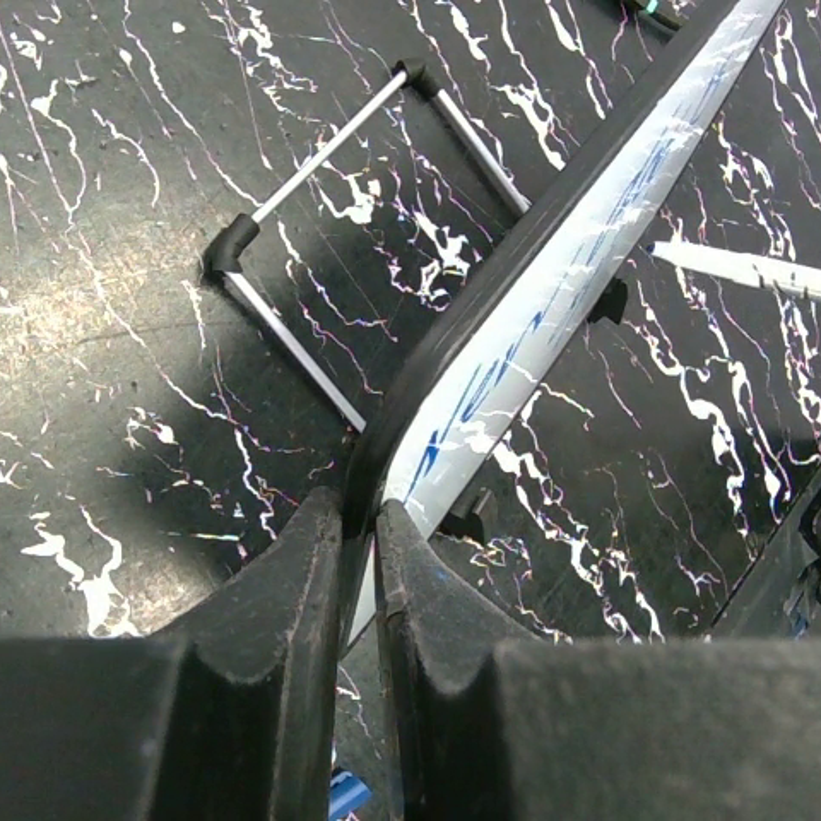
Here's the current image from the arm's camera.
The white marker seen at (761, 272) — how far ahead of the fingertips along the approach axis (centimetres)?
Around 11.1 centimetres

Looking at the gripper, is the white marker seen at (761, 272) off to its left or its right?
Right

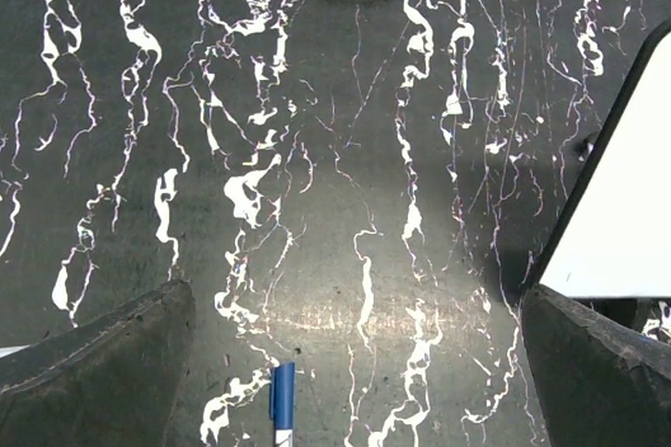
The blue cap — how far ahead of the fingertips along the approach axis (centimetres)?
Around 7.0 centimetres

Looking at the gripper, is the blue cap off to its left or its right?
Left

